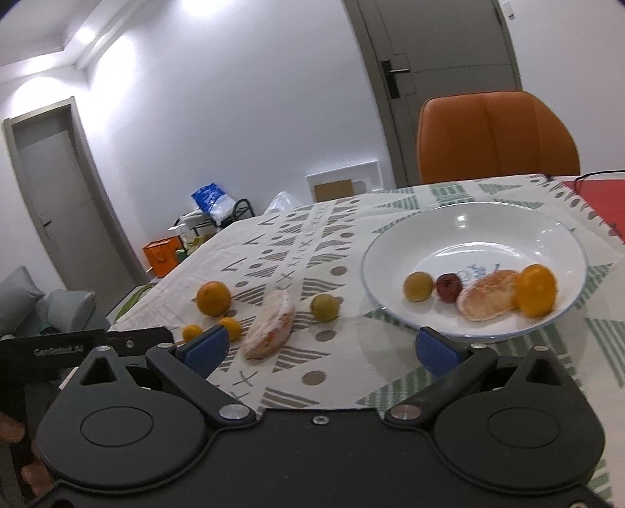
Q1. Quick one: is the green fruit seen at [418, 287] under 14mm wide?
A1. no

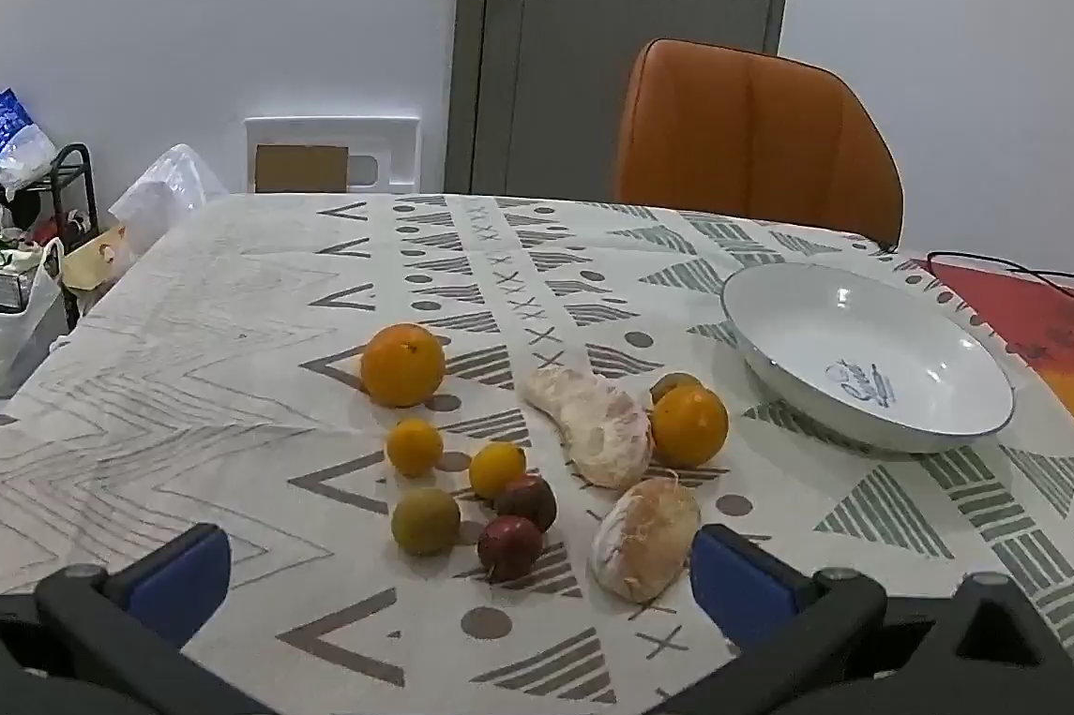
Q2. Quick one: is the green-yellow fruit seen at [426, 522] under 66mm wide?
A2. yes

